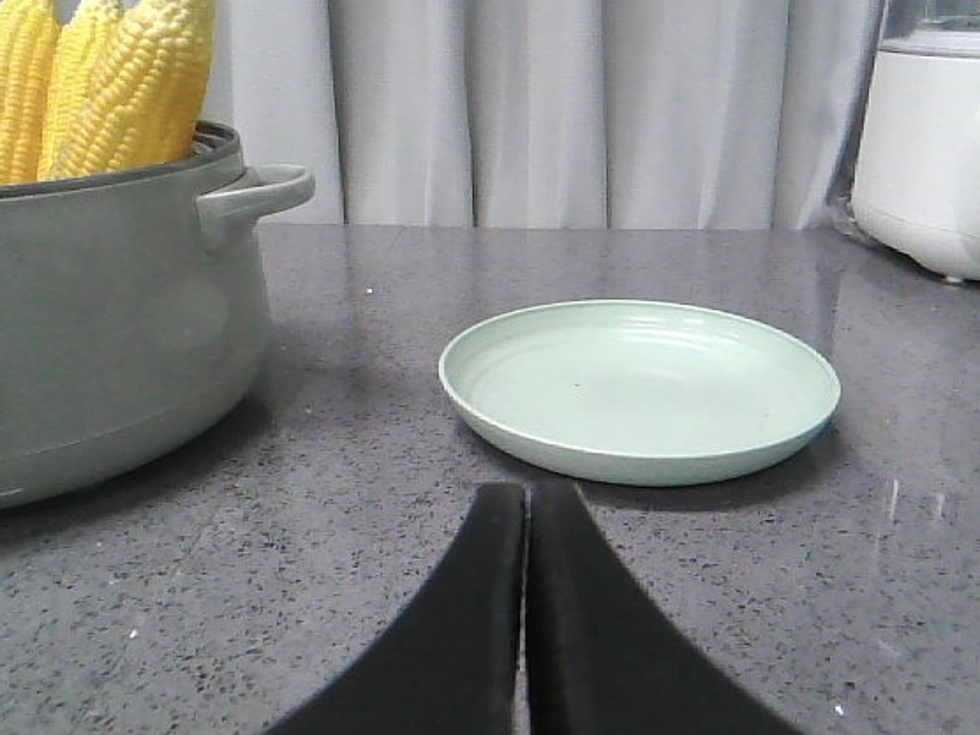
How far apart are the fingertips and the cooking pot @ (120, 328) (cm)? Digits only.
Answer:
27.7
